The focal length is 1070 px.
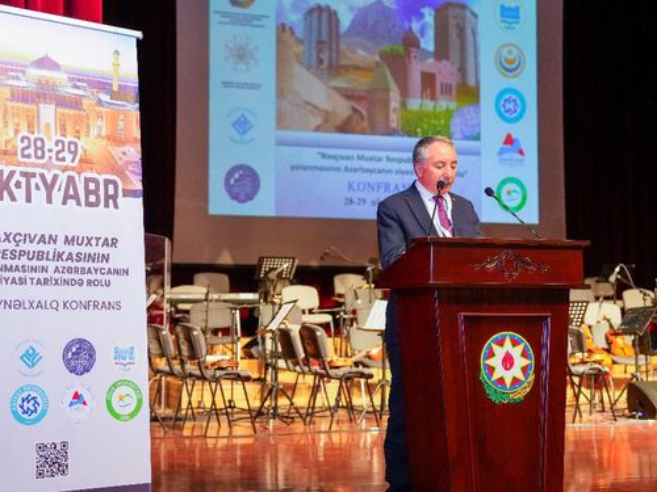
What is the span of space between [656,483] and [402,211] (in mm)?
2485

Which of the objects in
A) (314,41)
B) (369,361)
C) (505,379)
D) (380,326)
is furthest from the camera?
(314,41)

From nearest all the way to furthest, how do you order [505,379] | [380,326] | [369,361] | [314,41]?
[505,379] → [380,326] → [369,361] → [314,41]

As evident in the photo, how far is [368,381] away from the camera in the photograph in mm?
10828

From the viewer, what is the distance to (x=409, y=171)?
12.7 meters

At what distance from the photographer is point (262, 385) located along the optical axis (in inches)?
409

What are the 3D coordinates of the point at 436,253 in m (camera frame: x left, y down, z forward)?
(-0.36, 0.03, 3.61)

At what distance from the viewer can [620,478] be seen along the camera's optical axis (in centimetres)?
588

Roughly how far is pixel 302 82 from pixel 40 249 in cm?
901

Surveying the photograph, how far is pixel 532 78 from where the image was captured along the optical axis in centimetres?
1310

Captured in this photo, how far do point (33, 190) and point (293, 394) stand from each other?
21.8 feet

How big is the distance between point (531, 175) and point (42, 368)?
32.8 ft

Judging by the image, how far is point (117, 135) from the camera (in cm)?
405

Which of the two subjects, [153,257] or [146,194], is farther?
[146,194]

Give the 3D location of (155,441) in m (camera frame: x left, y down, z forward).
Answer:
(1.28, 1.45, 8.00)

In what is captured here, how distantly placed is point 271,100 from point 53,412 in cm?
882

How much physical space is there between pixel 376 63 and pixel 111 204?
920 centimetres

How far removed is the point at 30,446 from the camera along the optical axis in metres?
3.76

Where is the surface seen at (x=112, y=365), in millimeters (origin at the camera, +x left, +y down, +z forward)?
(793, 439, 3974)

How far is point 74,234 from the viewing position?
391 centimetres

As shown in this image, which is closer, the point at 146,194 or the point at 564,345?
the point at 564,345

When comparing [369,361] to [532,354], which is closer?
[532,354]

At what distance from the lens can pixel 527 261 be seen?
3721 mm
